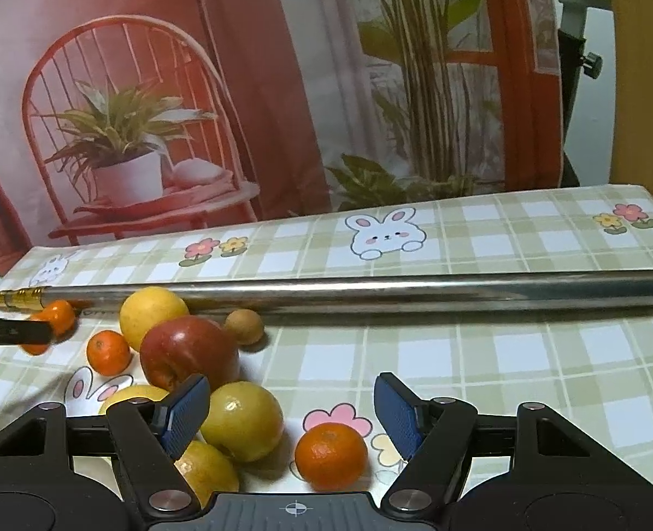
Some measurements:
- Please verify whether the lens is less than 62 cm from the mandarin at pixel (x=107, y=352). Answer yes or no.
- yes
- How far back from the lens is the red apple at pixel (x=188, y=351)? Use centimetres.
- approx. 23 cm
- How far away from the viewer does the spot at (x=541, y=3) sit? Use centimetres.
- approx. 42 cm
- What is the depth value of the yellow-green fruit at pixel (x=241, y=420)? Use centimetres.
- approx. 20 cm
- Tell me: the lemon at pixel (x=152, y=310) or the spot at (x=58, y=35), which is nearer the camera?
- the lemon at pixel (x=152, y=310)
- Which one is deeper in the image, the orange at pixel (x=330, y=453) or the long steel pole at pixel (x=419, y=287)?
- the long steel pole
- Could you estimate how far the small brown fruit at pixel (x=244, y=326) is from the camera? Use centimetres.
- approx. 29 cm
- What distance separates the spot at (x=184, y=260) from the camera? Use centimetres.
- approx. 42 cm
